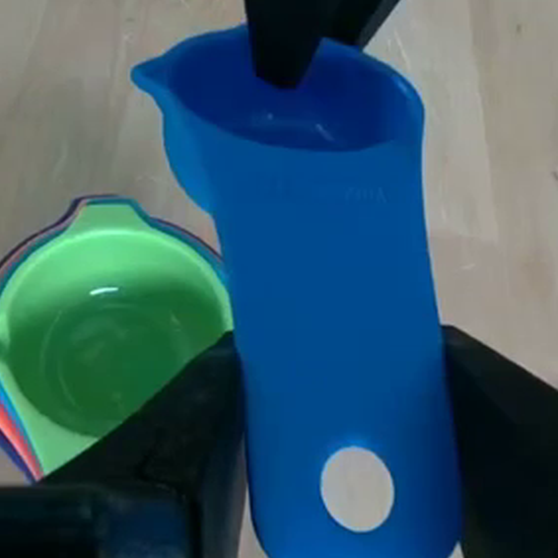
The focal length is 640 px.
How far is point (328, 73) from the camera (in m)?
0.132
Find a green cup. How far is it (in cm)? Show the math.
Position in the image: (109, 310)
Endpoints: (5, 395), (192, 237)
Size in the image = sqrt((192 - 5)**2 + (395 - 237)**2) = 245 px
True size ~ 6.9 cm
Depth = focal length * true size / size in the image = 640 * 6.9 / 245 = 18.0 cm
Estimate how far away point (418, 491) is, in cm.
8.7
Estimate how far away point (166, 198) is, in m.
0.274
